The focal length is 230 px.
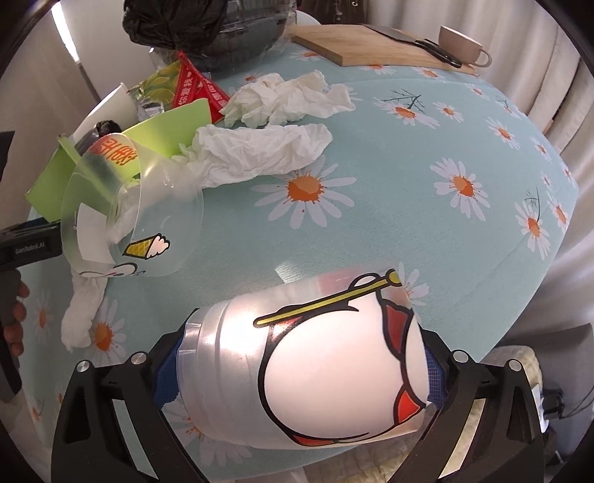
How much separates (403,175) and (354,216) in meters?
0.056

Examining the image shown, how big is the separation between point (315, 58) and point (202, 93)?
0.190m

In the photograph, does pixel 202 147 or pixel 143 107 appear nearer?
pixel 202 147

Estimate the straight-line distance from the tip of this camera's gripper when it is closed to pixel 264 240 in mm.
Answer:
46

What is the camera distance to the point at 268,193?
150 millimetres

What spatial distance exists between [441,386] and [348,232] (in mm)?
99

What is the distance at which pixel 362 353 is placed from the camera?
60mm

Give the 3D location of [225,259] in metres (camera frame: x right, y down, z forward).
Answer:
(-0.042, 0.007, 0.133)

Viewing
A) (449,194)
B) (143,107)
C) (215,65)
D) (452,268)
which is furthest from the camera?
(215,65)

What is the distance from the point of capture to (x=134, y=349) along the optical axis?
0.365 ft

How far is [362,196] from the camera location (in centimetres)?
14.6

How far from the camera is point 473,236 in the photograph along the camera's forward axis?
0.129 metres

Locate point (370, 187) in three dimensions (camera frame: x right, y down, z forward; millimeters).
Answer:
(52, -41, 148)

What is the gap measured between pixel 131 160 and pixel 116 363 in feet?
0.454

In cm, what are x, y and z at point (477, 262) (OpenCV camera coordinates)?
(12.5, 1.1, 12.1)

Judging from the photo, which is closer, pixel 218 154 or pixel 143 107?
pixel 218 154

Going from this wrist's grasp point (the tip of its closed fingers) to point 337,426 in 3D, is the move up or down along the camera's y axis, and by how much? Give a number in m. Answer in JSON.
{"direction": "down", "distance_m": 0.017}

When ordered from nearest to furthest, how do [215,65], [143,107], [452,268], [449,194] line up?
[452,268]
[449,194]
[143,107]
[215,65]

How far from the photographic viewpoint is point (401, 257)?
0.417 feet

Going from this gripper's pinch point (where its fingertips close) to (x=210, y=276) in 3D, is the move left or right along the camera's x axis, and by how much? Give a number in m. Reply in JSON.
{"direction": "left", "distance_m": 0.052}

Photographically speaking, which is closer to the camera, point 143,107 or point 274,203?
point 274,203

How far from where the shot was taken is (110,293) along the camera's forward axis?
5.00 inches

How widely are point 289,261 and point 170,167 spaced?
0.083 metres

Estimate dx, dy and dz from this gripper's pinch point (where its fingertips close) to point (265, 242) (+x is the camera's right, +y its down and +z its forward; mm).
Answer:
(-19, -39, 7)

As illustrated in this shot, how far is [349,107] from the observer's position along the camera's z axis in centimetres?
13.4

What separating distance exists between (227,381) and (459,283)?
140mm

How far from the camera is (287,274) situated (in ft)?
0.418
